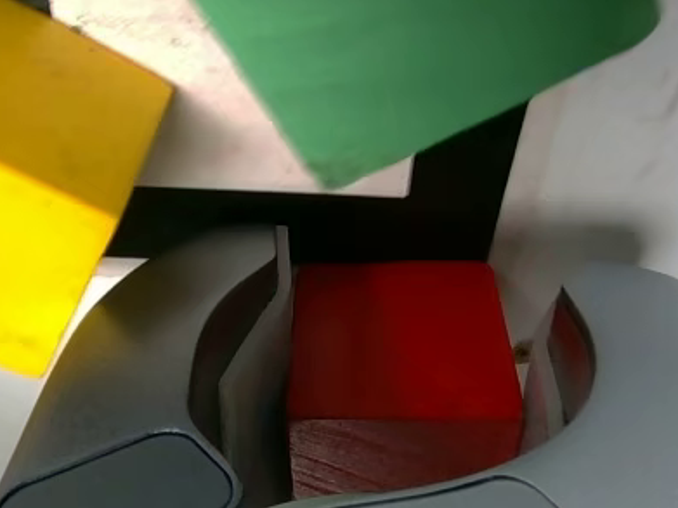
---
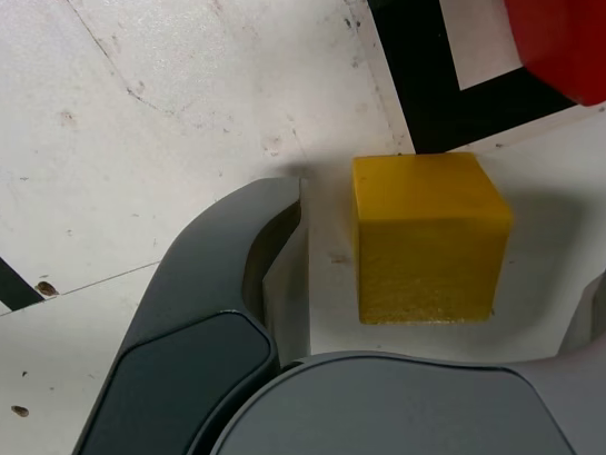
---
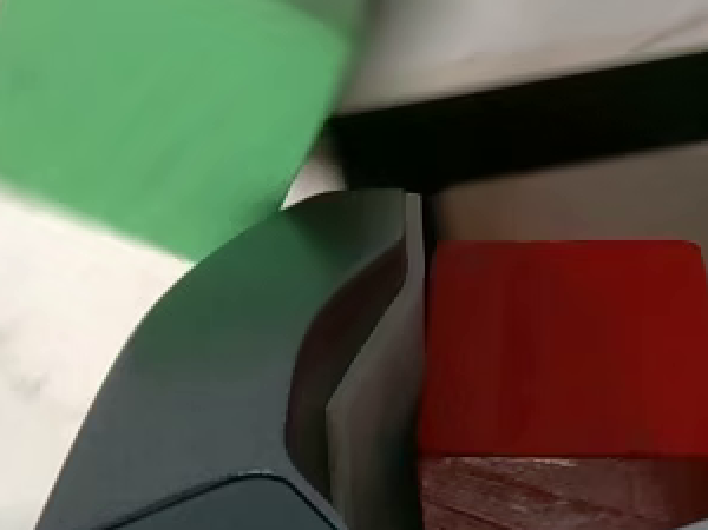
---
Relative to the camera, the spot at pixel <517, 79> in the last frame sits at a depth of 5.9 inches.
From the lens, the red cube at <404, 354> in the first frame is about 4.5 inches away.
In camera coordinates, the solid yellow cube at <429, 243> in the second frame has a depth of 4.2 inches.
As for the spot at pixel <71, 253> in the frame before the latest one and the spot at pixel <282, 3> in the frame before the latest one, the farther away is the spot at pixel <71, 253> in the frame before the latest one.
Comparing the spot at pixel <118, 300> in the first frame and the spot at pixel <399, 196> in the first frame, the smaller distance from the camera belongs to the spot at pixel <118, 300> in the first frame.
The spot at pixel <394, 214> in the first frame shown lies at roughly 5.0 inches from the camera.
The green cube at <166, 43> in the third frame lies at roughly 4.4 inches from the camera.
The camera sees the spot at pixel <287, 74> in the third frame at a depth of 4.4 inches.
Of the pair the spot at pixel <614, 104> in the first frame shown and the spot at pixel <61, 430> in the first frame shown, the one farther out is the spot at pixel <614, 104> in the first frame shown.
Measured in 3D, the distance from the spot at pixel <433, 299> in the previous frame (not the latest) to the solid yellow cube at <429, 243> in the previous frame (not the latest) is 0.7 inches.
